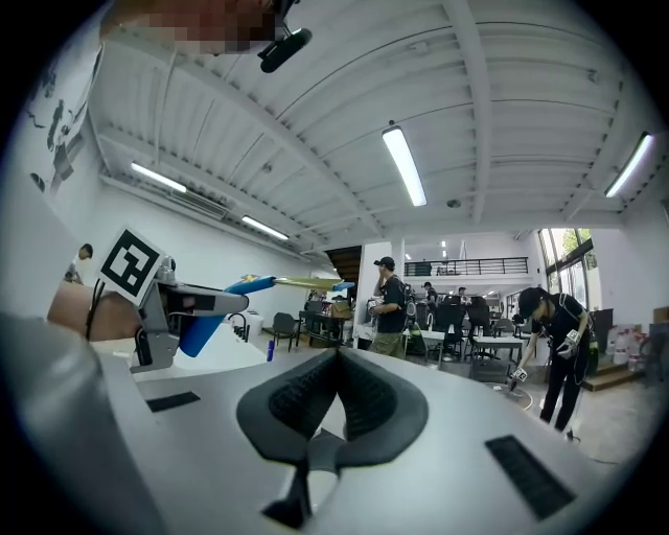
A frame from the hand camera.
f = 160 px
Prompt: In this picture, how far from the camera is the surface at 318,126?
Response: approx. 1.5 m

Prompt: In this picture, how far from the camera is the surface at 332,219?
Response: approx. 3.2 m

Prompt: In this picture, how far from the camera is the surface at 304,335?
Response: approx. 4.4 m

Prompt: In this picture, how far from the camera is the surface at 314,185?
Response: approx. 2.5 m

